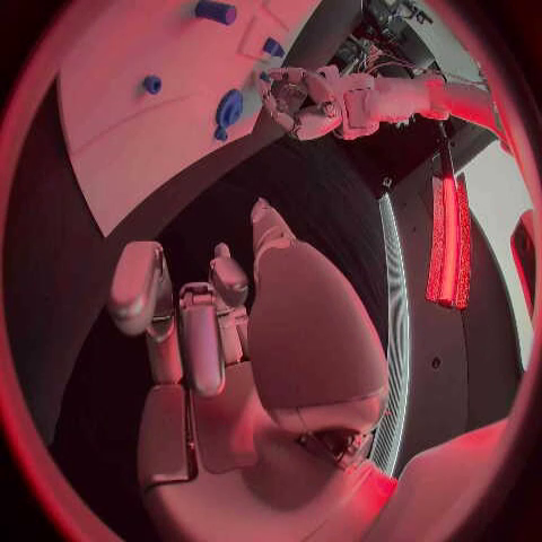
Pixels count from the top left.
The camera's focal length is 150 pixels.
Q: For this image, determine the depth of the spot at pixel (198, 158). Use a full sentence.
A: The camera depth at the spot at pixel (198, 158) is 24.2 cm.
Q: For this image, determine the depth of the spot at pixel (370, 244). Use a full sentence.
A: The camera depth at the spot at pixel (370, 244) is 175.8 cm.
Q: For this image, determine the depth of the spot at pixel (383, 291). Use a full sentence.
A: The camera depth at the spot at pixel (383, 291) is 164.5 cm.
